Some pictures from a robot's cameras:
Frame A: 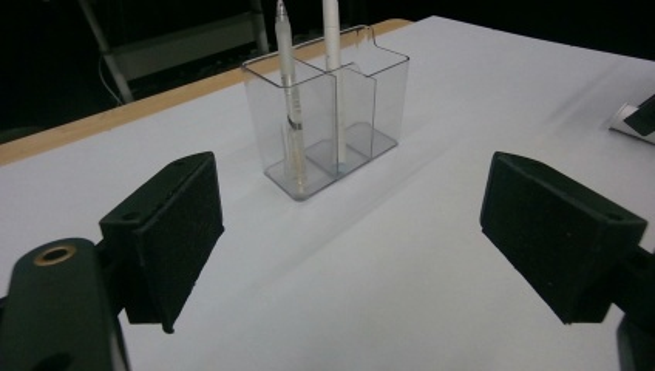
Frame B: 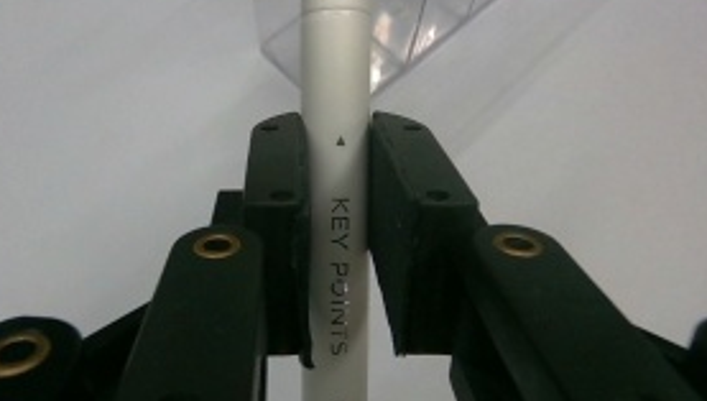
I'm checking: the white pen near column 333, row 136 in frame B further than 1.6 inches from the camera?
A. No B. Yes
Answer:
B. Yes
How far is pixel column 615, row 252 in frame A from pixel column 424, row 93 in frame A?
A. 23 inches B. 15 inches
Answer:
B. 15 inches
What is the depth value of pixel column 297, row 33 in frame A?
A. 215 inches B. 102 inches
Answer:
B. 102 inches
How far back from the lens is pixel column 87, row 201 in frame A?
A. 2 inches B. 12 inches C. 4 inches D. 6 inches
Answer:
B. 12 inches
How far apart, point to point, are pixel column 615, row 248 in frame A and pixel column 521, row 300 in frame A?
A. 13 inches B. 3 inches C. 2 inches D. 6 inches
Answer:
D. 6 inches
